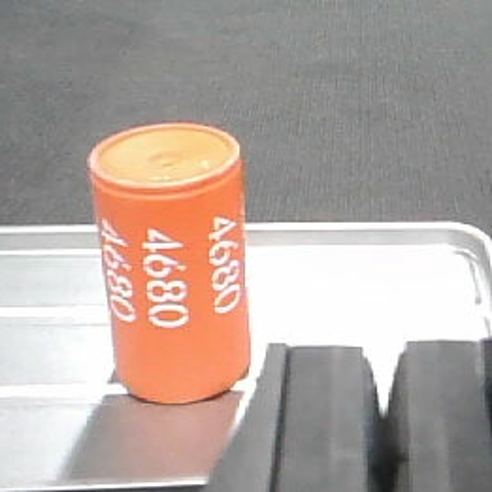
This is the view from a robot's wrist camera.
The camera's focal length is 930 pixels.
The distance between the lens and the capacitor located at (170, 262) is 28.0cm.
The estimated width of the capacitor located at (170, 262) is 4.4cm.
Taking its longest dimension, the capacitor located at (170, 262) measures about 9.1cm.
